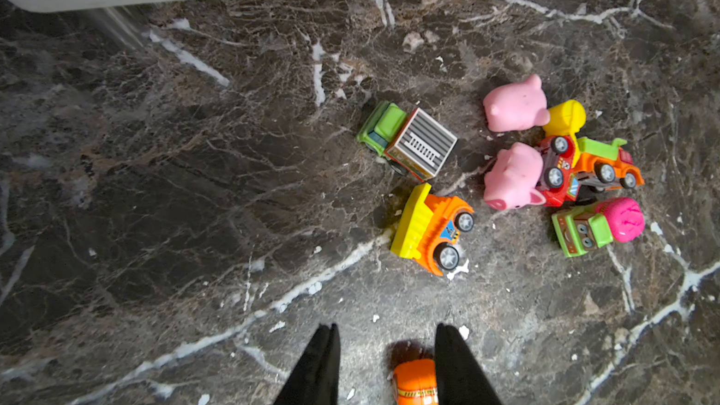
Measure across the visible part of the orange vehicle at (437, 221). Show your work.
Physical size ≈ 4.0 cm
Edge pixels: (418, 263), (449, 197)
Apparent size = √((449 − 418)² + (263 − 197)²) = 73 px
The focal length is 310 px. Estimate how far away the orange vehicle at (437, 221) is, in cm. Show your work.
Distance = focal length × physical size / apparent size = 310 × 4.0 / 73 = 17.0 cm
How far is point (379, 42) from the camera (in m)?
0.213
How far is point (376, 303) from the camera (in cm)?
19.4
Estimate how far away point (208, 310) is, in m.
0.171
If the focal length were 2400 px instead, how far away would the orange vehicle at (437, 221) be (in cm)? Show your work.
Distance = focal length × physical size / apparent size = 2400 × 4.0 / 73 = 131.5 cm
